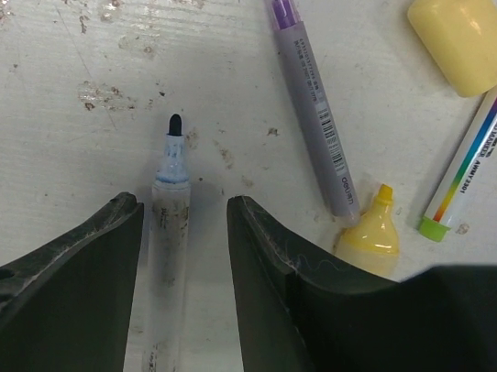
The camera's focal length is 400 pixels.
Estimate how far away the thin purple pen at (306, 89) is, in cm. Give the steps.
Real span ≈ 1.2 cm
Edges: (290, 95), (322, 85)
Span in the image = sqrt((322 - 290)^2 + (95 - 85)^2) = 34 px
Distance = focal length * real span / span in the image = 400 * 1.2 / 34 = 14.1 cm
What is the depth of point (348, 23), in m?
0.15
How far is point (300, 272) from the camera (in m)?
0.07
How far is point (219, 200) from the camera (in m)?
0.16
